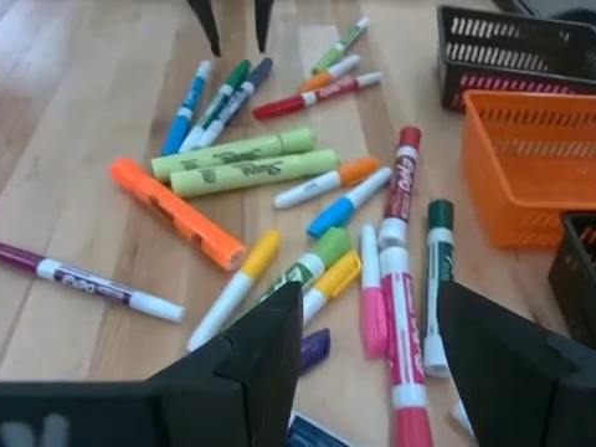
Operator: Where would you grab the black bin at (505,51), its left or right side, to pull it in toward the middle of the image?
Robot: left
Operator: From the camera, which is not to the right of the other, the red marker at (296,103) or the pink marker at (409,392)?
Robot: the red marker
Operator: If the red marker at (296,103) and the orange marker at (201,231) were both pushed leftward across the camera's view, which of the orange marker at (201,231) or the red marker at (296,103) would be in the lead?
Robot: the orange marker
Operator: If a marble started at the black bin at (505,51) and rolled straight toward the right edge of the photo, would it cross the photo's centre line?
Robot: no
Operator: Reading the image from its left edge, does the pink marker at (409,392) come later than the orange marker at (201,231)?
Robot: yes
